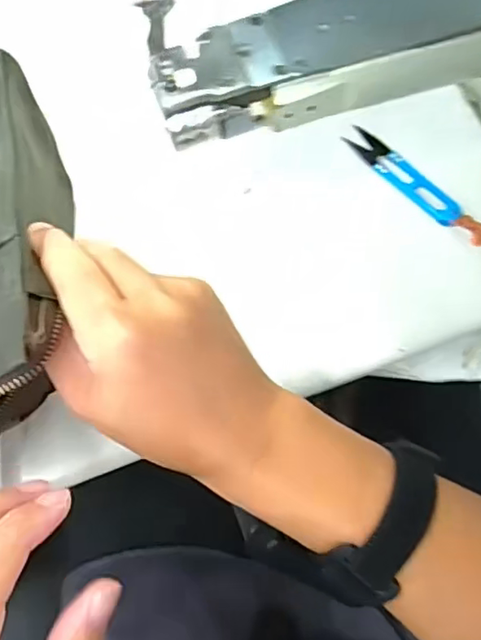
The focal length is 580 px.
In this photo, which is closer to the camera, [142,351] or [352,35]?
[142,351]

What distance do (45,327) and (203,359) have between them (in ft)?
0.22

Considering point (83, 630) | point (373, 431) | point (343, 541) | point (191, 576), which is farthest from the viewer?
point (373, 431)

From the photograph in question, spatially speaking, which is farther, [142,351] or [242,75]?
[242,75]

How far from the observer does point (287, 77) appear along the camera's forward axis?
293 millimetres

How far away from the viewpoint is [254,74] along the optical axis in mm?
290

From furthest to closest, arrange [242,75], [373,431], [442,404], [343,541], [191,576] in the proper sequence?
[373,431] > [442,404] > [191,576] > [242,75] > [343,541]

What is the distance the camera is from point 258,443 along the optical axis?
25.7cm

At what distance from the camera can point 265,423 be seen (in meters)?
0.26

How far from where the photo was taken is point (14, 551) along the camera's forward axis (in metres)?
0.20

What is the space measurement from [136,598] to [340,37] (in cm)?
38.3

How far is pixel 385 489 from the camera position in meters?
0.26

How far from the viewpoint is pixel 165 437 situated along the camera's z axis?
0.25 metres

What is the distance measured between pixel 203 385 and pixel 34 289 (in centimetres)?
8.2

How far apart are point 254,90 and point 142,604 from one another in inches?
13.68

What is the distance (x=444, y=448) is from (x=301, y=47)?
0.38 m

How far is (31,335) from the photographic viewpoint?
0.762 ft

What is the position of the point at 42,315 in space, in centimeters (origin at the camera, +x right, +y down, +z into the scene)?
(-8.2, -0.2, 24.3)

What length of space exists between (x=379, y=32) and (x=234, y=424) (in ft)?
0.70

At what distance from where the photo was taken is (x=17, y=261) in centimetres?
24.9

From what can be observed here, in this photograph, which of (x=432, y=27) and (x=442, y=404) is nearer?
(x=432, y=27)

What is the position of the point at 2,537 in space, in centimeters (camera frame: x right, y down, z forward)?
(-8.4, 7.7, 20.4)

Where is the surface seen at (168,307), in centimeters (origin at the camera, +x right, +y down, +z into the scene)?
(-2.9, -0.5, 23.9)
